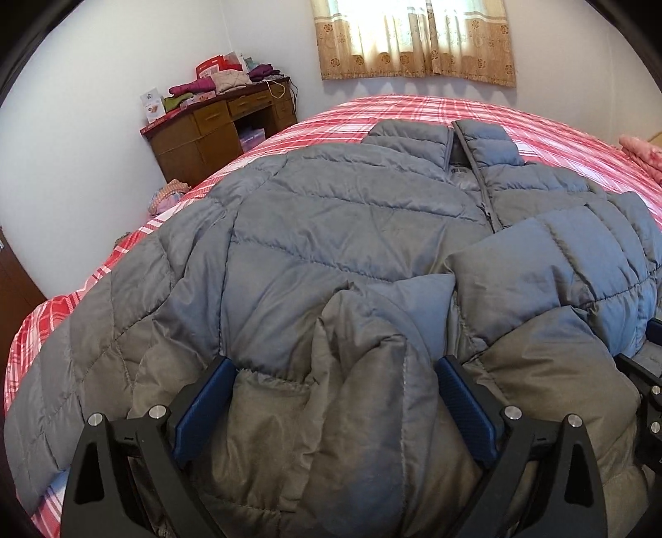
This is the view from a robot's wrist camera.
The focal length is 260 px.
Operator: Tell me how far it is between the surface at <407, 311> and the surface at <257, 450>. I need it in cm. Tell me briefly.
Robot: Best guess: 7.9 cm.
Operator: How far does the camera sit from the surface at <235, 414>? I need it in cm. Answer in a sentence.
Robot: The depth is 8.4 cm.
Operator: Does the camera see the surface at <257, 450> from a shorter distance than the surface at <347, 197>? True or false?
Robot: true
